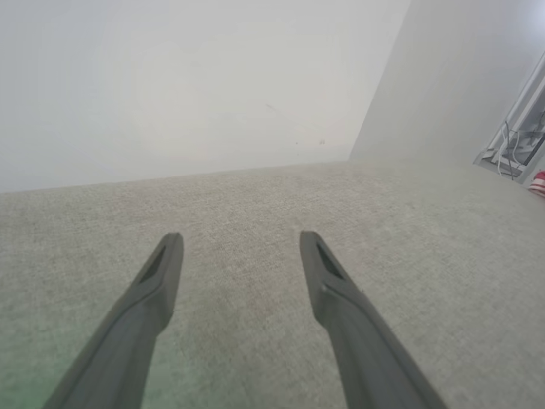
Prompt: Is the surface at (279, 11) or is the pale wall located at (102, 74) the farther one from the camera? Tell me briefly.
Response: The surface at (279, 11), it's more distant.

Prompt: What's the straight distance from the surface at (170, 170) over to the pale wall located at (102, 74) in cm? Tell me briefly.
Response: Around 15.5 centimetres.

Prompt: How far does the camera sit from the surface at (297, 44) in cm? Tell me briefly.
Response: It's 43.0 centimetres away.

Prompt: Tell which is farther away: the surface at (259, 207) or the surface at (331, 55). Tell me briefly.
Response: Probably the surface at (331, 55).

Prompt: Camera-to-surface at (170, 170) range in cm? Tell me briefly.
Response: I'd say 41.6 centimetres.

Prompt: Which is closer to where the photo was taken from, the surface at (353, 50) or the surface at (359, 233)? Tell me briefly.
Response: The closer one is the surface at (359, 233).

